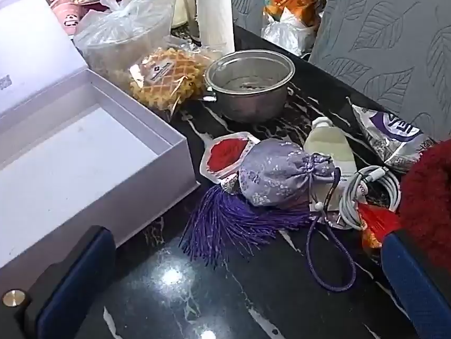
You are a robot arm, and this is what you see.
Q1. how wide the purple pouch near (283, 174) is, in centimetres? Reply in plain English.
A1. To grasp the purple pouch near (283, 174), the gripper must open about 5.5 centimetres.

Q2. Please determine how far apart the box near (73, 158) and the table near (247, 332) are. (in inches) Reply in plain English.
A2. Straight-line distance, the box near (73, 158) to the table near (247, 332): 10.4 inches.

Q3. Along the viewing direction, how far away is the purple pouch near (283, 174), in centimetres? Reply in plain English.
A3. The distance from the camera to the purple pouch near (283, 174) is 25.1 centimetres.

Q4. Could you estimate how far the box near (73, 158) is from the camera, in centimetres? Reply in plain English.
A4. The camera sees the box near (73, 158) at a depth of 33.2 centimetres.

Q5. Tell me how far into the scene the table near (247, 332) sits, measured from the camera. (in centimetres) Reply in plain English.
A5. In this image, the depth of the table near (247, 332) is roughly 19.2 centimetres.

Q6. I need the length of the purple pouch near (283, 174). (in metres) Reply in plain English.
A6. The longest measurement of the purple pouch near (283, 174) is around 0.078 metres.

